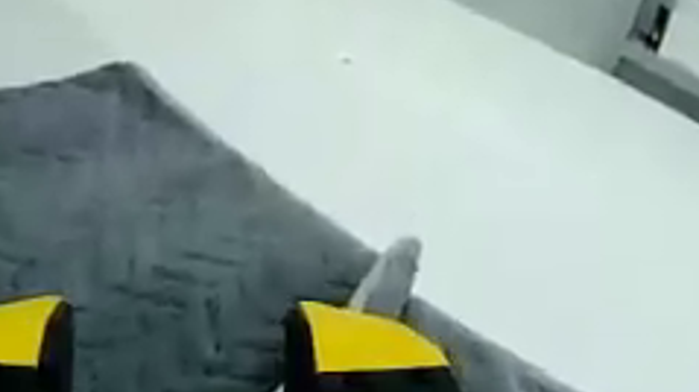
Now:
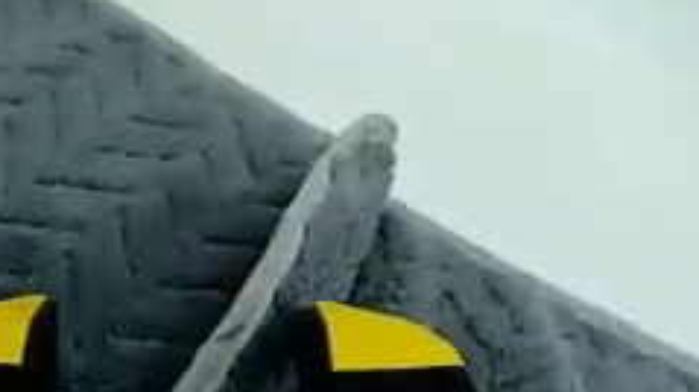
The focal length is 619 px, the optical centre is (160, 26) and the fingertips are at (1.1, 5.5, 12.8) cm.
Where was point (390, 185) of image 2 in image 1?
[412, 285]
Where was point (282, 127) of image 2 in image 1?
[344, 242]
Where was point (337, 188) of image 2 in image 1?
[377, 276]
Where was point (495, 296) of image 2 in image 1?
[476, 358]
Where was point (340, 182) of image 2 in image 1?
[379, 273]
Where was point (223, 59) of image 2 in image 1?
[299, 192]
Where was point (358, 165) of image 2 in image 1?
[392, 270]
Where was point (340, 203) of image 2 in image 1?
[378, 296]
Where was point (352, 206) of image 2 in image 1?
[385, 298]
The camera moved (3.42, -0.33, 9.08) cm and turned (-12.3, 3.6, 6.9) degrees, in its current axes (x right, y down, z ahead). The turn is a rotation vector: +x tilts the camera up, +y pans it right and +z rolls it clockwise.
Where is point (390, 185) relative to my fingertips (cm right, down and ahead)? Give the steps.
In image 1: (412, 285)
Lens distortion: too large to triangulate
Depth by eye ≈ 16.7 cm
Right of the camera ≈ 6.7 cm
Down from the camera ≈ 4.6 cm
From the fingertips = (right, down, depth) - fingertips = (6.7, 4.6, 16.7) - (1.1, 5.5, 12.8) = (5.6, -0.9, 3.9) cm
Is that point where the fingertips would close? no
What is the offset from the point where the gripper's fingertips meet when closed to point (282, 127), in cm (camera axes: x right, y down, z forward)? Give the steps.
In image 1: (344, 242)
Lens distortion: too large to triangulate
Depth by eye ≈ 19.8 cm
Right of the camera = (x - centre x) × depth / focal length = (282 - 160) × 19.8 / 619 = 3.9 cm
Down from the camera = (y - centre y) × depth / focal length = (127 - 26) × 19.8 / 619 = 3.2 cm
From the fingertips = (right, down, depth) - fingertips = (3.9, 3.2, 19.8) - (1.1, 5.5, 12.8) = (2.8, -2.3, 7.0) cm
Is that point where the fingertips would close? no
